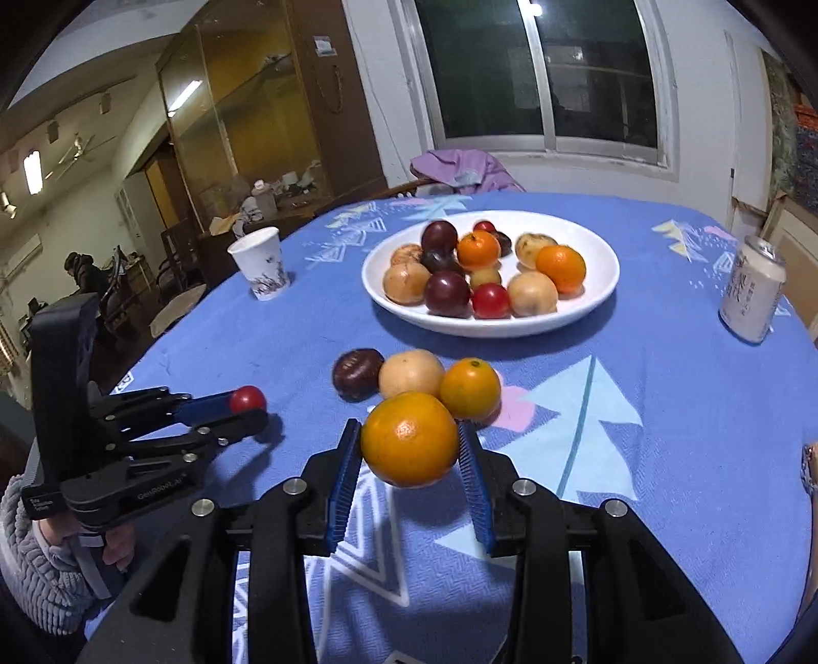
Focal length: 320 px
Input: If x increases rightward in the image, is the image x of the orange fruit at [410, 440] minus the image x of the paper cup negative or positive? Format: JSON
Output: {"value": "positive"}
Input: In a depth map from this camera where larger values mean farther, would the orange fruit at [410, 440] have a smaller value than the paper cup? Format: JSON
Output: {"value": "yes"}
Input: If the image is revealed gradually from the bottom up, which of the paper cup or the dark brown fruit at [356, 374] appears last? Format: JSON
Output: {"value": "the paper cup"}
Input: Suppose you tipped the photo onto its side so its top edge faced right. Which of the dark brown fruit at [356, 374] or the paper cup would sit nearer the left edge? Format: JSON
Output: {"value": "the dark brown fruit"}
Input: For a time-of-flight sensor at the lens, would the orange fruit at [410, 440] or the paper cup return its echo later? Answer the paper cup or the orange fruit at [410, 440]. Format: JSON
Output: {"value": "the paper cup"}
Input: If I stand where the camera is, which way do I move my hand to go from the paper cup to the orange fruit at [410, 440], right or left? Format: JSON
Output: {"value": "right"}
